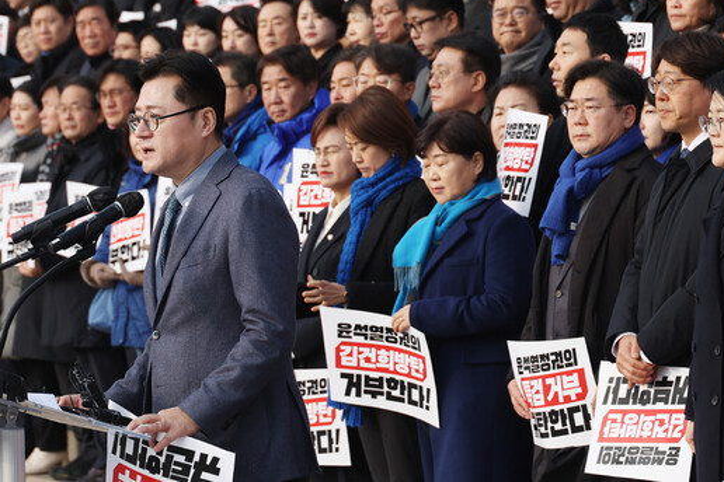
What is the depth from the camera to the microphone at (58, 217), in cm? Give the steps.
Opposite edges: (15, 243), (114, 192)
Real size across the view ≈ 28.3 cm
Apparent size = √((114 - 15)² + (243 - 192)²) = 111 px
Focal length ≈ 3480 px
Distance from the camera = focal length × real size / apparent size = 3480 × 28.3 / 111 = 887.2 cm
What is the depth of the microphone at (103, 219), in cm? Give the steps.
Opposite edges: (56, 253), (141, 195)
Real size across the view ≈ 26.6 cm
Apparent size = √((141 - 56)² + (253 - 195)²) = 103 px
Distance from the camera = focal length × real size / apparent size = 3480 × 26.6 / 103 = 898.7 cm
